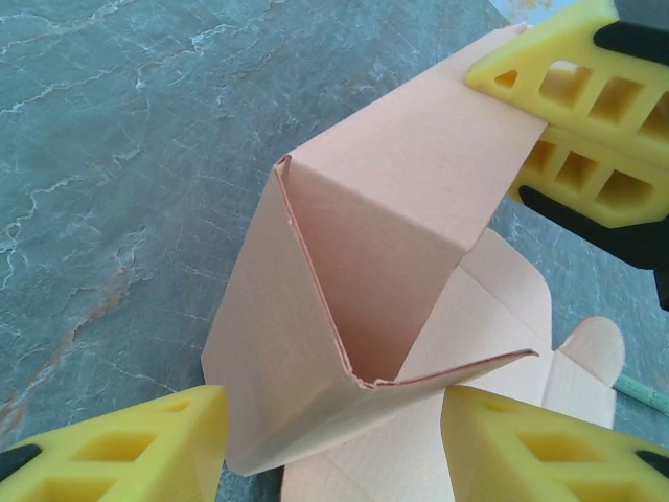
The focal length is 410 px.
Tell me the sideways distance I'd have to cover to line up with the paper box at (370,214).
I need to move sideways to line up with the paper box at (370,214), and the move is 7 mm right.
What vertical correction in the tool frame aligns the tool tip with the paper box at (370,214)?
In the tool frame, the up-or-down offset from the tool line to the paper box at (370,214) is 44 mm up.
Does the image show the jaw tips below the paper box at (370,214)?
Yes.
